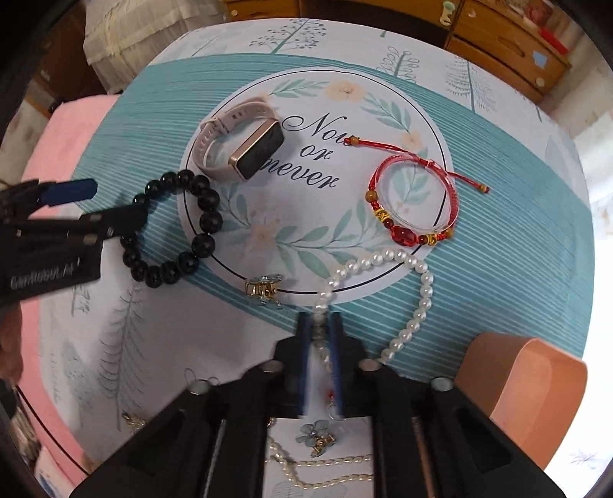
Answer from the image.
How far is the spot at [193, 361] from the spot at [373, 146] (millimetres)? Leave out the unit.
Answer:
158
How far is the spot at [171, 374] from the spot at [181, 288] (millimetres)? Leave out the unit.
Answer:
51
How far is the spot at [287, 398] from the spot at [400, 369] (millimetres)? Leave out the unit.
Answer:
61
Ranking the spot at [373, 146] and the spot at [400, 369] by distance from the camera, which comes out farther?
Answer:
spot at [373, 146]
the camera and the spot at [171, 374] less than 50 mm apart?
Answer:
No
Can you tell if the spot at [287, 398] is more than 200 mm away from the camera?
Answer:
No
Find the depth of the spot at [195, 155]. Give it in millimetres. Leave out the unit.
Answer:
120
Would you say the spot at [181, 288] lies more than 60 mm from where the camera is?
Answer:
Yes
